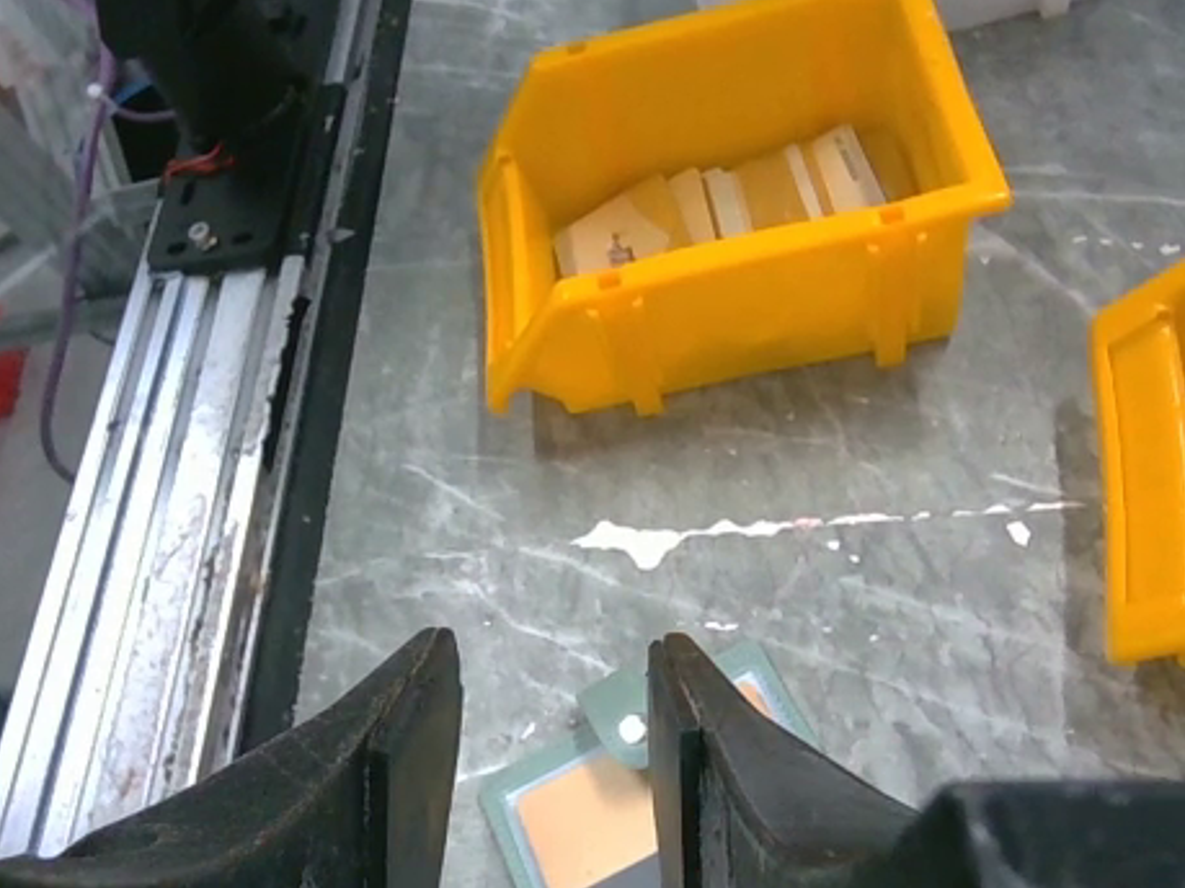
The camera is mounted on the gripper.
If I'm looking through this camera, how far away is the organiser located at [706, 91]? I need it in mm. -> Roughly 384 mm.
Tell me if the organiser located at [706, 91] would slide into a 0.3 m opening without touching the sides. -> Yes.
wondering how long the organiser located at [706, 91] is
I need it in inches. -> Roughly 7.2 in.
